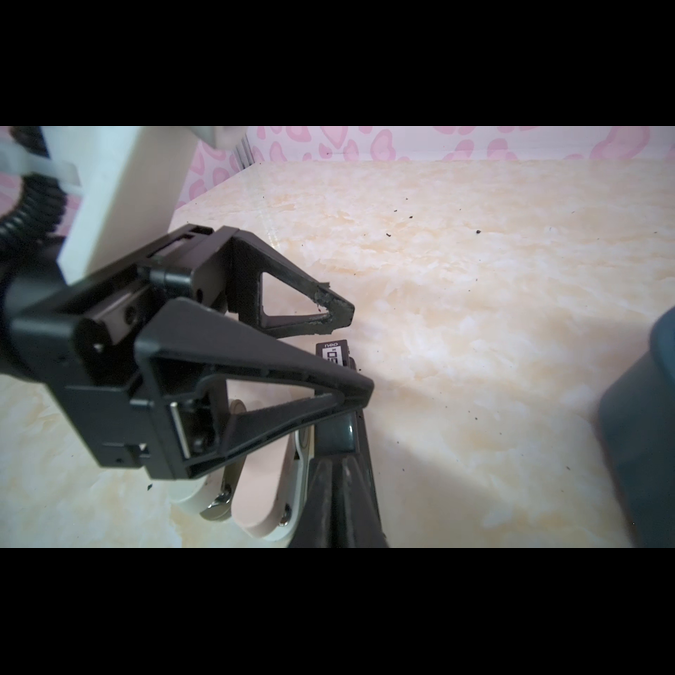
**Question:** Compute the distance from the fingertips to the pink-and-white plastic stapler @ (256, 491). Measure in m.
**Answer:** 0.048 meters

